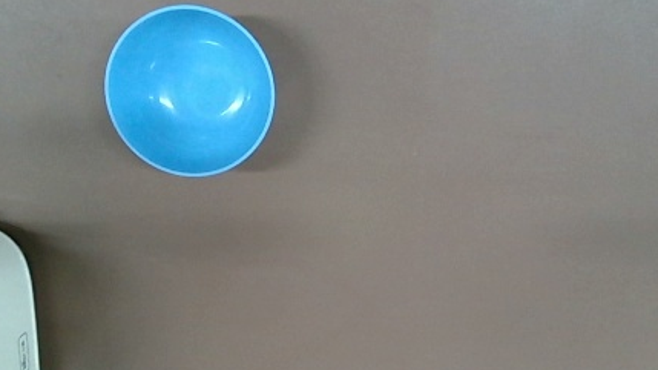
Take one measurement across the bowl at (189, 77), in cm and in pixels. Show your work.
Physical size ≈ 13.5 cm
Opposite edges: (189, 5), (189, 175)
Size in pixels = 175 − 5 = 170 px
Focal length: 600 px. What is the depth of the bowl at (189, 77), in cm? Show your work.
Depth = focal length × physical size / size in pixels = 600 × 13.5 / 170 = 47.6 cm
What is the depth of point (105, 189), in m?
0.547
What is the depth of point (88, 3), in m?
0.507
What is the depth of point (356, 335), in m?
0.574
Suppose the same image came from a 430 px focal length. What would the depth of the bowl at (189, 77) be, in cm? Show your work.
Depth = focal length × physical size / size in pixels = 430 × 13.5 / 170 = 34.1 cm
